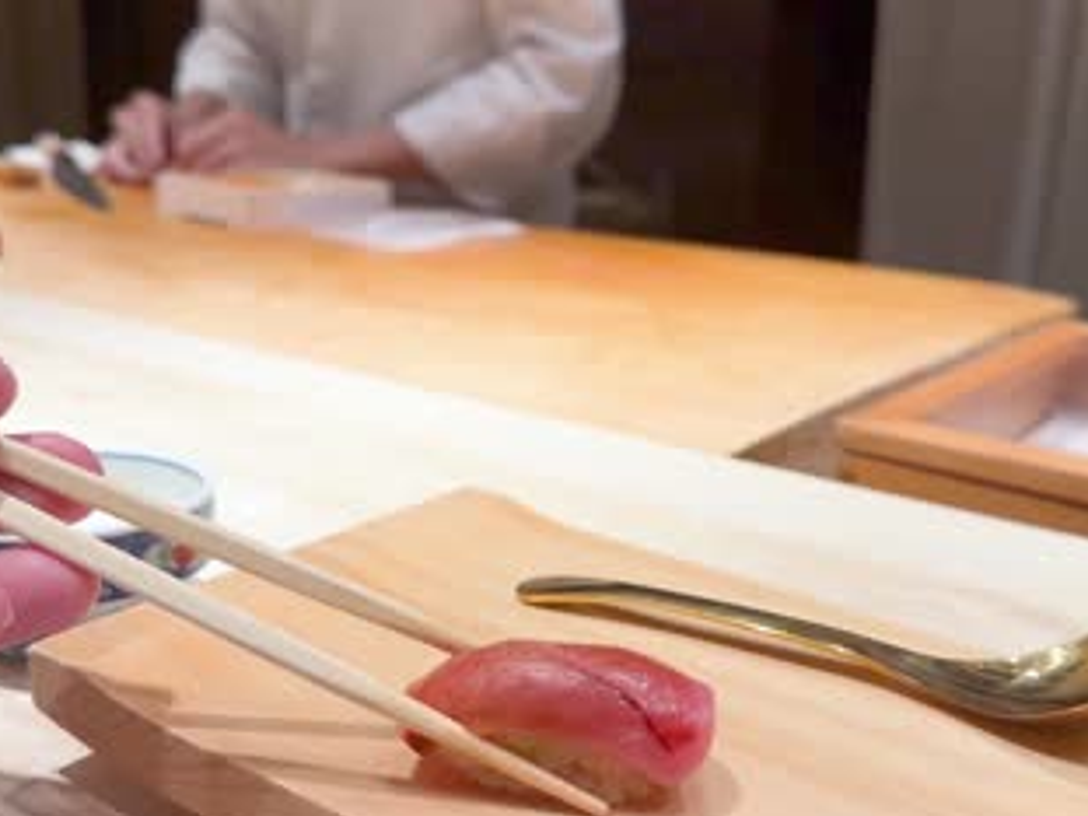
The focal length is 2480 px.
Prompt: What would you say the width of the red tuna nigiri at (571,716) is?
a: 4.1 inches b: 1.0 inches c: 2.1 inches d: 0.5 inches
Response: b: 1.0 inches

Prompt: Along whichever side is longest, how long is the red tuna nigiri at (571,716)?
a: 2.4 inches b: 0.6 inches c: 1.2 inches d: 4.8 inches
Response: a: 2.4 inches

